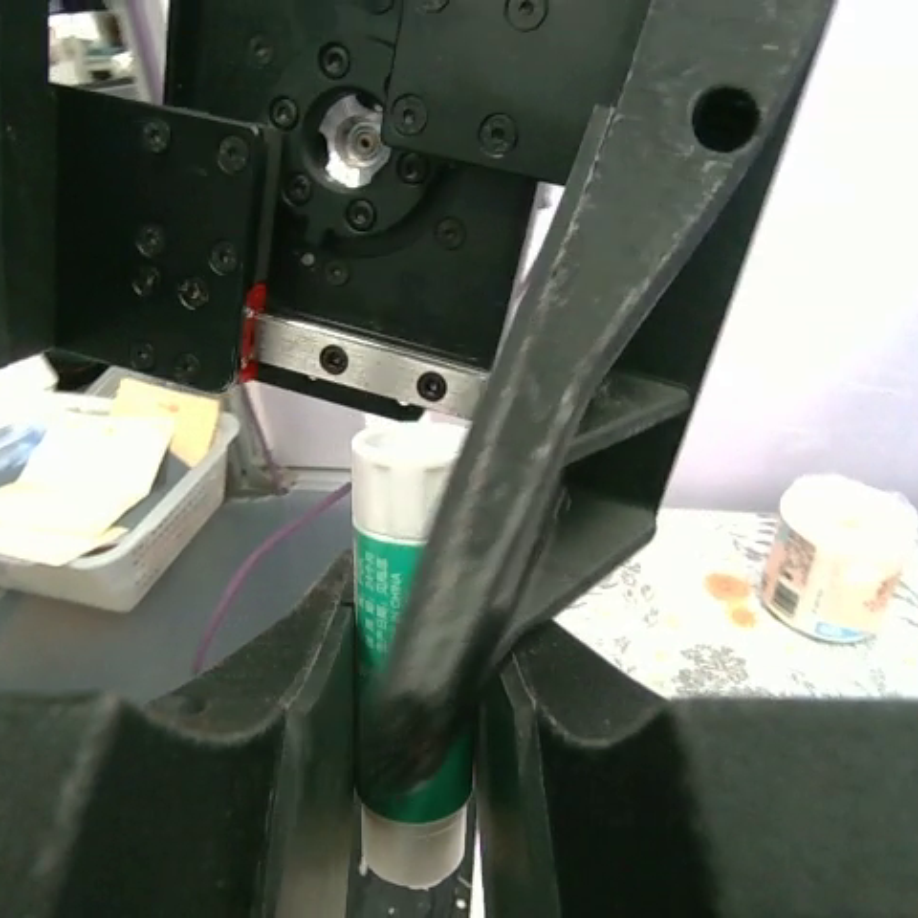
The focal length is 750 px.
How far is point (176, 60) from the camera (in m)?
0.139
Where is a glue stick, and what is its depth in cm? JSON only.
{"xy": [402, 459], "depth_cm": 10.0}
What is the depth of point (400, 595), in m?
0.106
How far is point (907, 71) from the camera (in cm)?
61.6
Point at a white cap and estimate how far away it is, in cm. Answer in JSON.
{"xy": [415, 855], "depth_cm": 11.5}
